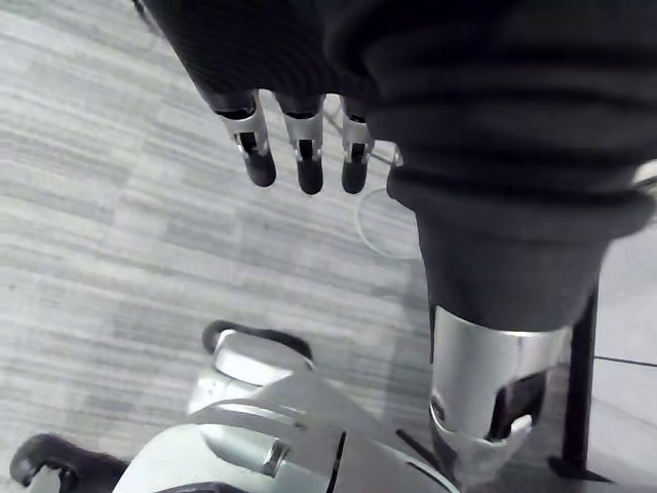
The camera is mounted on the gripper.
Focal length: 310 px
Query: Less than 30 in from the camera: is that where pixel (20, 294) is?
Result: Yes
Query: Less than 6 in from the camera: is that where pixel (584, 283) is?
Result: Yes
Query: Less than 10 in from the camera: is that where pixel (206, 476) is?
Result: Yes
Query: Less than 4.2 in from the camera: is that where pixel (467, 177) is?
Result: Yes
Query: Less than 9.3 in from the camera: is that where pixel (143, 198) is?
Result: No
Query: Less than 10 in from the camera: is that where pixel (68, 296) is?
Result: No
